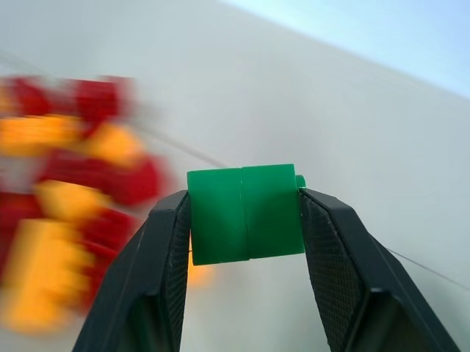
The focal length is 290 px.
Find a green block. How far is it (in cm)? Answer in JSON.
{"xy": [269, 186], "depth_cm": 9.8}
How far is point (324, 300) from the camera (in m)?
0.075
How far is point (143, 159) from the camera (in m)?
0.244
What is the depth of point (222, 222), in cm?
9.6
